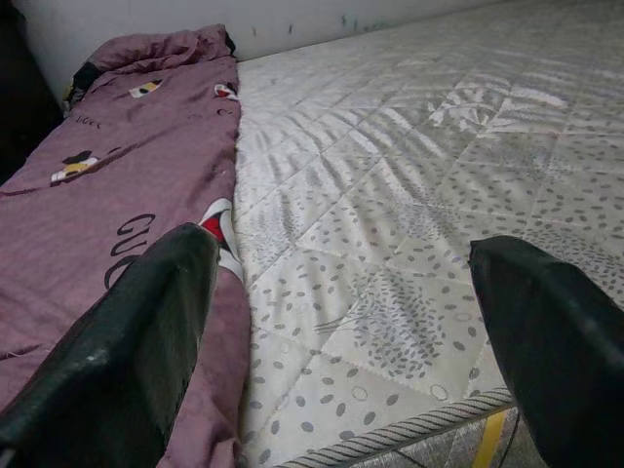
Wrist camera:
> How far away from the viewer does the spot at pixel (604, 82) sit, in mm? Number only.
606
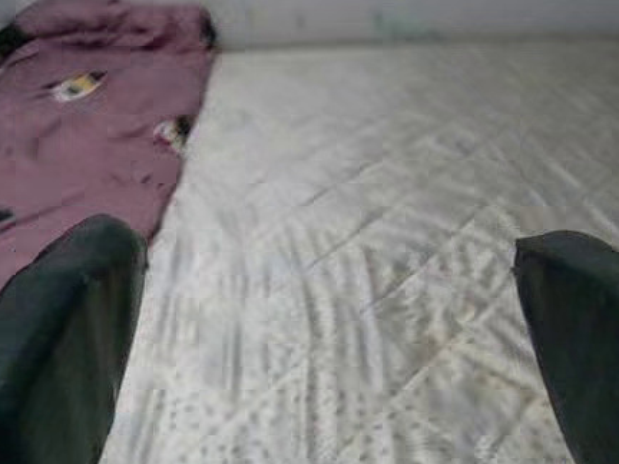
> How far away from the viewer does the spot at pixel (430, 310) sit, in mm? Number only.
635
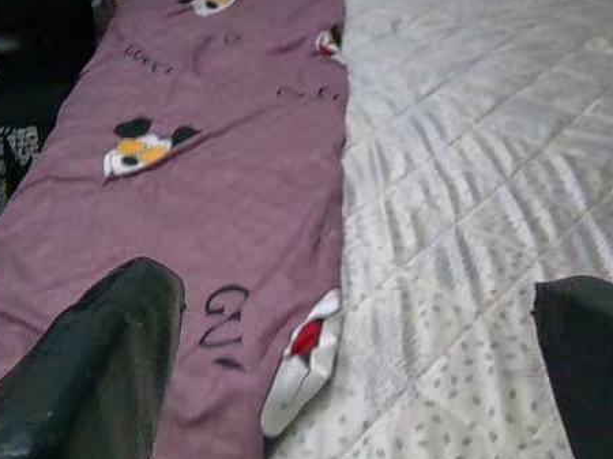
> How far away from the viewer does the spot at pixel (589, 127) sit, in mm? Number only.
729
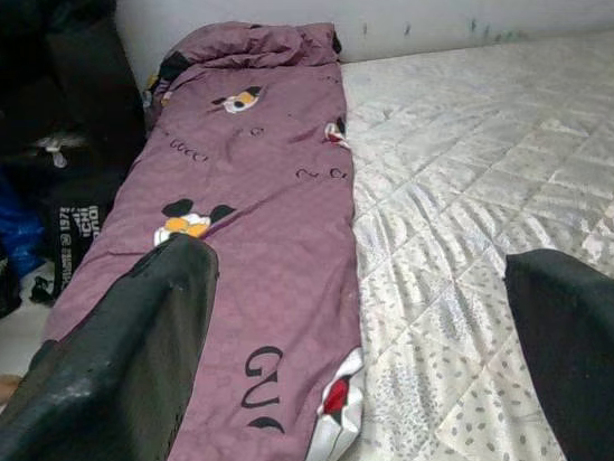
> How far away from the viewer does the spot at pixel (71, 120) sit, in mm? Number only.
1068
